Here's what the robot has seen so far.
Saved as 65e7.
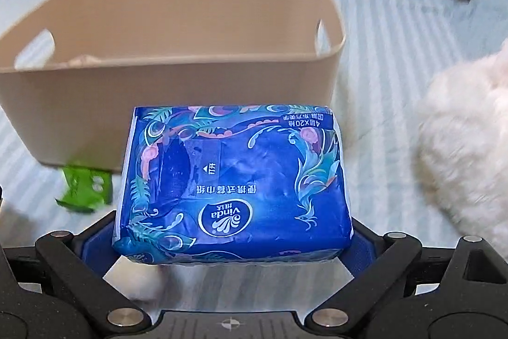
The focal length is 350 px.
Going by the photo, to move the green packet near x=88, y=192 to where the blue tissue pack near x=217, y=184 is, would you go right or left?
right
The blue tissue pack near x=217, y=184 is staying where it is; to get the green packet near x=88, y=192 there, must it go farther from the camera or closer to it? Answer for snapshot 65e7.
closer
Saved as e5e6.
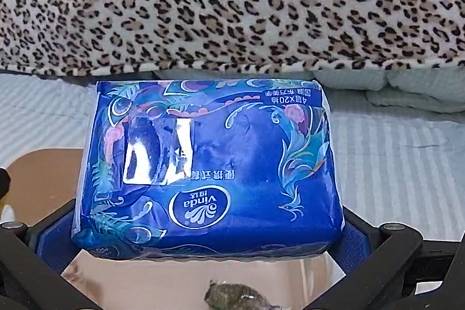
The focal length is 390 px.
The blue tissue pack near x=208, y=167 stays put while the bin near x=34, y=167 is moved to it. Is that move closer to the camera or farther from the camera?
closer
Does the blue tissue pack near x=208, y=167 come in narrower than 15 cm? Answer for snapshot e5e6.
yes
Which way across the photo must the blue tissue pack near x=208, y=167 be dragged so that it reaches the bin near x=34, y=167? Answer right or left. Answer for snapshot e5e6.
left
